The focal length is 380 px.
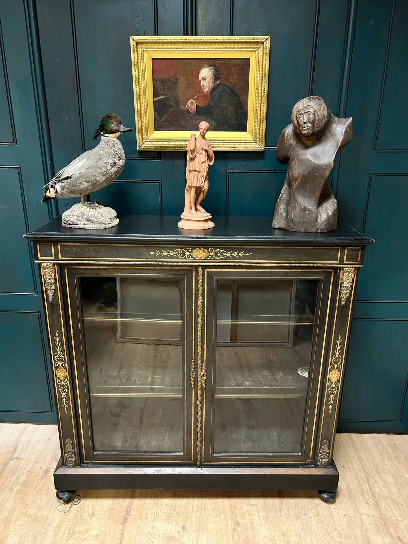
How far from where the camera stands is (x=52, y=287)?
1729 mm

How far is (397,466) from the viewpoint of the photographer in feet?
7.38

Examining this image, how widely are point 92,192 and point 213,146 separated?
701mm

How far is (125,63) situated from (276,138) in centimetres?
87

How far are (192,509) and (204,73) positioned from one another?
2258 millimetres

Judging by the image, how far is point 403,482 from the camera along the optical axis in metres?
2.15

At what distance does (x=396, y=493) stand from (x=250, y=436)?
89 centimetres

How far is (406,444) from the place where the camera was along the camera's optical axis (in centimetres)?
242

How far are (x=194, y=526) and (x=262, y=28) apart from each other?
2.51 metres

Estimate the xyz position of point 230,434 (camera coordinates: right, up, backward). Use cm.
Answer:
(14, -85, -198)

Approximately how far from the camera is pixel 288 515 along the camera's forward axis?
1.95m

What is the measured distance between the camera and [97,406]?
196 centimetres

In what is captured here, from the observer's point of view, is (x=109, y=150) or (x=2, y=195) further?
(x=2, y=195)

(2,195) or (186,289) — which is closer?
(186,289)

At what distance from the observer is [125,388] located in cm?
198

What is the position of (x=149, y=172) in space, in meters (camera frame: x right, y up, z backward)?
(-0.30, 0.55, -2.12)

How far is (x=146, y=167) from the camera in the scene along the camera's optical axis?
2.11m

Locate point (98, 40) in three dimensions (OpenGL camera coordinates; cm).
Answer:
(-54, 118, -193)

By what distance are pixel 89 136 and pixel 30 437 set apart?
6.26ft

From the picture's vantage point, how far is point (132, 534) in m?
1.85
